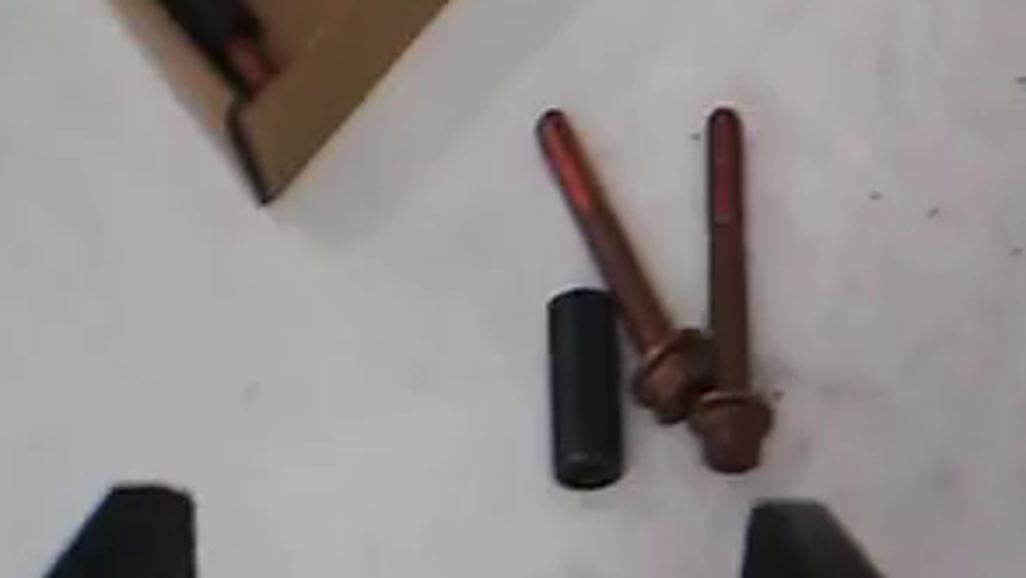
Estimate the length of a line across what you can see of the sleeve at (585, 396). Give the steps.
Actual size ≈ 4.5 cm
Edge pixels: (582, 288), (588, 488)
Apparent size = √((588 − 582)² + (488 − 288)²) = 200 px
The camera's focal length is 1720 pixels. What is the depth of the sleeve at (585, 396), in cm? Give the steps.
Depth = focal length × actual size / apparent size = 1720 × 4.5 / 200 = 38.7 cm
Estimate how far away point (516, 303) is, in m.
0.41
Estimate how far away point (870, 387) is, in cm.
38.3
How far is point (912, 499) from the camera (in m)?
0.37
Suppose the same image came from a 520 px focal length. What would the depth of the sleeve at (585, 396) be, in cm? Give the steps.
Depth = focal length × actual size / apparent size = 520 × 4.5 / 200 = 11.7 cm
